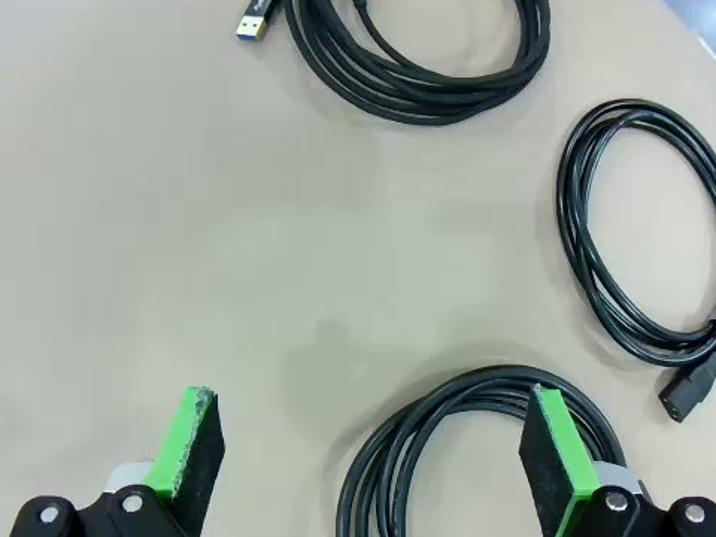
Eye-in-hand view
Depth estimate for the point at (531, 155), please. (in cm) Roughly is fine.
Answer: 28
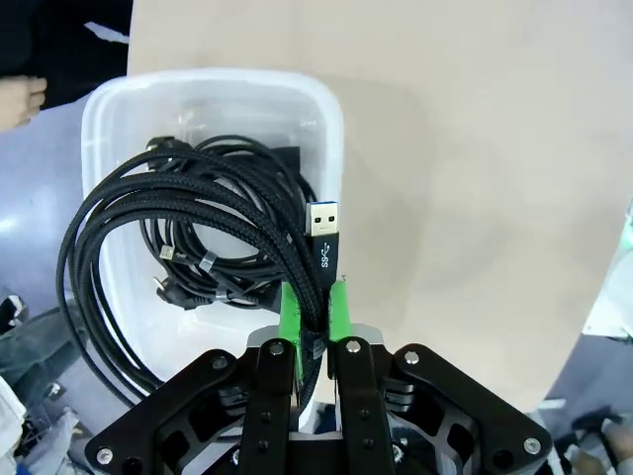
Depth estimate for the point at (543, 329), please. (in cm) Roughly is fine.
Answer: 39
